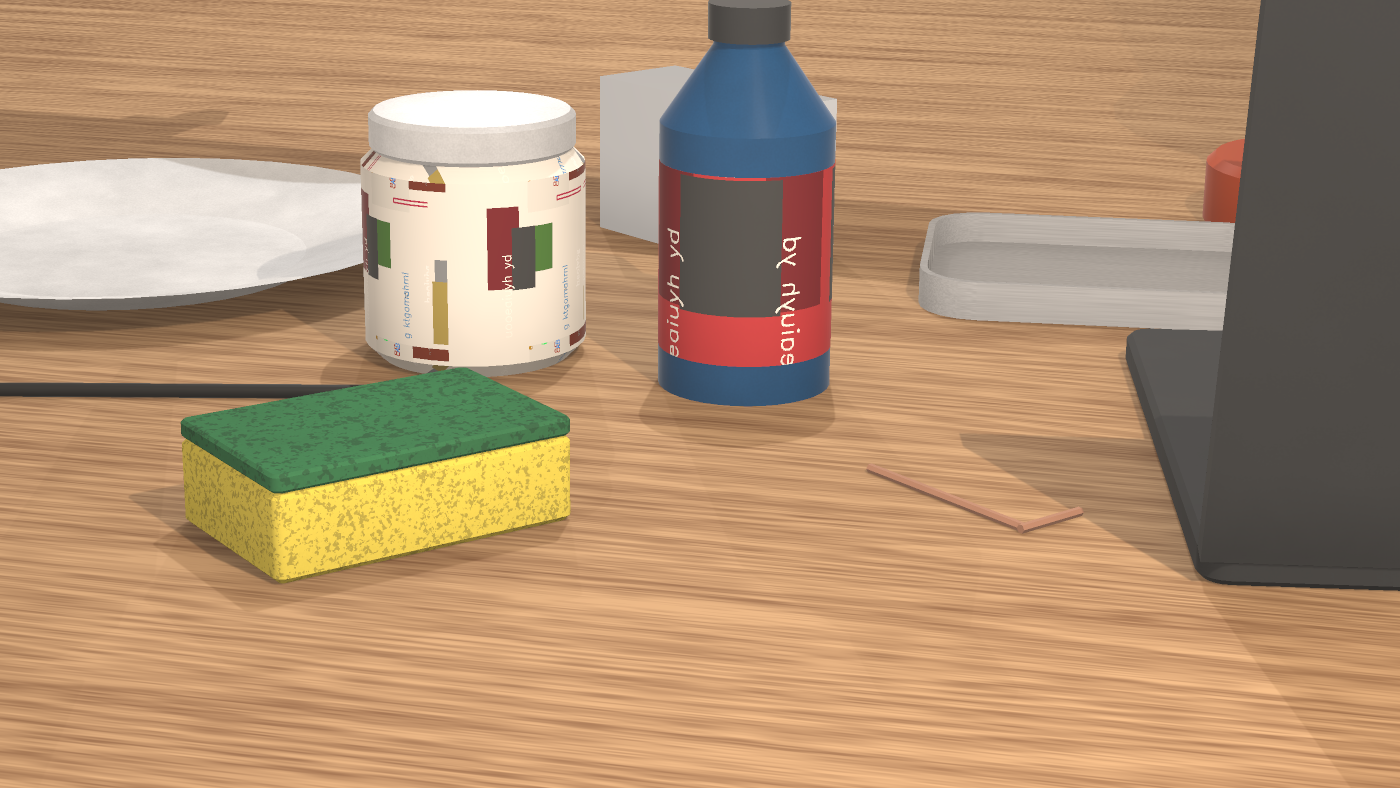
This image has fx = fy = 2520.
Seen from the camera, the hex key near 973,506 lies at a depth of 31.9 in.
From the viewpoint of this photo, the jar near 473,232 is 36.5 in away.
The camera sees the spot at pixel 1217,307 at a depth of 40.1 in.
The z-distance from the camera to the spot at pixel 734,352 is 36.0 in.
